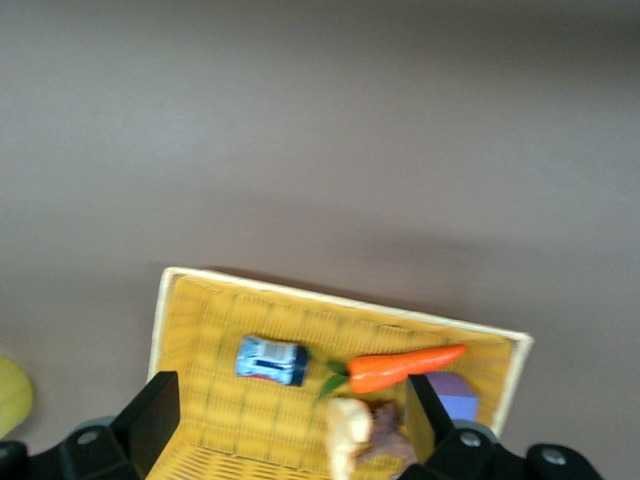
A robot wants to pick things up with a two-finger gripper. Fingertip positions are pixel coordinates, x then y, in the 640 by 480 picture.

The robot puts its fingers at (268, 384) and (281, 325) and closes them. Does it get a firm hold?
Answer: Yes

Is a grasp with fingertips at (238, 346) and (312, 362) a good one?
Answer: Yes

